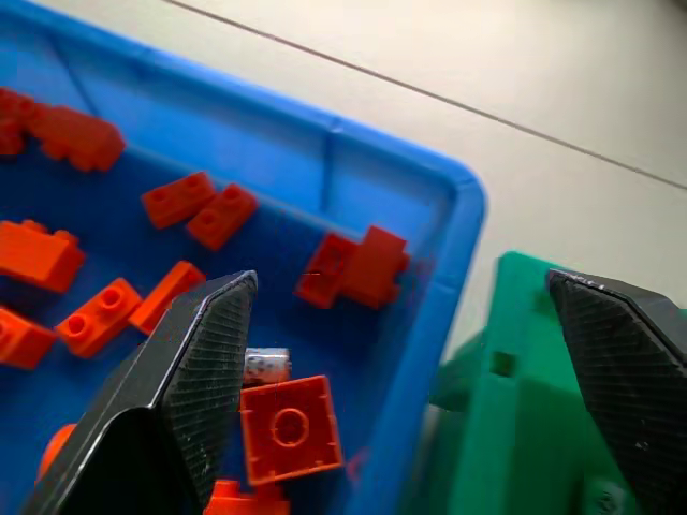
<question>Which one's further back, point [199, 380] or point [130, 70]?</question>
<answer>Point [130, 70]</answer>
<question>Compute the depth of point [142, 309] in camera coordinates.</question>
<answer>About 167 mm</answer>
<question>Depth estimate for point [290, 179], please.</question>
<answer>About 187 mm</answer>
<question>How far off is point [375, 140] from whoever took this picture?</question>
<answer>About 156 mm</answer>
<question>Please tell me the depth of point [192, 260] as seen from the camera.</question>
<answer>About 191 mm</answer>
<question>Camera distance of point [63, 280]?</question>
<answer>About 176 mm</answer>
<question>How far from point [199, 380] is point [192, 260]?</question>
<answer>About 135 mm</answer>
